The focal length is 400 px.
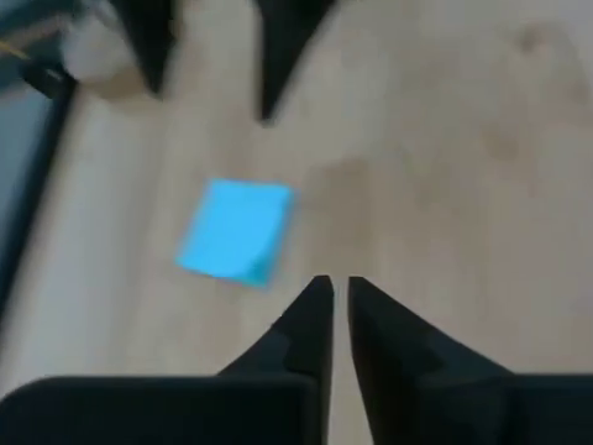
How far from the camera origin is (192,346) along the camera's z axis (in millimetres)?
279

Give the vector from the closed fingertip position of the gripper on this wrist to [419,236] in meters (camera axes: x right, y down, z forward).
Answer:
(0.063, -0.011, 0.134)

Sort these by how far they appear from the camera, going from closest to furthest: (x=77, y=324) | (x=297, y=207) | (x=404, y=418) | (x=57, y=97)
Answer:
(x=404, y=418)
(x=297, y=207)
(x=77, y=324)
(x=57, y=97)

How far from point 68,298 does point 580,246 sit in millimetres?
380

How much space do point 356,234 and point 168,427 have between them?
0.757 feet

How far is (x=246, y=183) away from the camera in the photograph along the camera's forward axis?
1.020 ft

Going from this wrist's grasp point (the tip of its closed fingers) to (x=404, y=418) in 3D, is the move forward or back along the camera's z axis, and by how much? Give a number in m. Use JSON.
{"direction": "back", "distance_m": 0.046}

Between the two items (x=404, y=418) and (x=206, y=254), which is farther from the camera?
(x=206, y=254)

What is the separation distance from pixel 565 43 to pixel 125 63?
381 millimetres

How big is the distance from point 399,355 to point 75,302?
0.350 meters

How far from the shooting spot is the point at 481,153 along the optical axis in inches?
9.77

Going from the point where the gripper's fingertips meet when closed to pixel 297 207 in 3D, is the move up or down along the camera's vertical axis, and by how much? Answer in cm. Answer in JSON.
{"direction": "up", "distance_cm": 3.1}

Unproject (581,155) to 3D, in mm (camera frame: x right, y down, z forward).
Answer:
(162, -38, 223)

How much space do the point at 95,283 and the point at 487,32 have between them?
365 mm

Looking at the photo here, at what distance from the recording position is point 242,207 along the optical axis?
30.1cm

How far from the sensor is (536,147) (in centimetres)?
23.5

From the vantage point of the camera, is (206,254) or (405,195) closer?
(405,195)

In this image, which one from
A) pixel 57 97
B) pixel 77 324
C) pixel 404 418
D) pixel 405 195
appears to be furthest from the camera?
pixel 57 97

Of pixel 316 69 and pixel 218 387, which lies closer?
pixel 218 387

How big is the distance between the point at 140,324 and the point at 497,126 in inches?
11.33

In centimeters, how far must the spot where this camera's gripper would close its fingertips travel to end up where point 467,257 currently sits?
14.6

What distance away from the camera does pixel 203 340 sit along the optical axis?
0.277 m

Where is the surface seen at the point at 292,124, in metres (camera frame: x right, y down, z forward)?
(-0.003, -0.079, 0.323)

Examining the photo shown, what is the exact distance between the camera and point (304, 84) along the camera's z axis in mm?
334

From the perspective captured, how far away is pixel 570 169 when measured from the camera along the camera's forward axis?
8.76 inches

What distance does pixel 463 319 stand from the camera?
0.705 ft

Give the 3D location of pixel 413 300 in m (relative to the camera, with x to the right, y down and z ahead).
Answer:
(0.068, 0.045, 0.230)
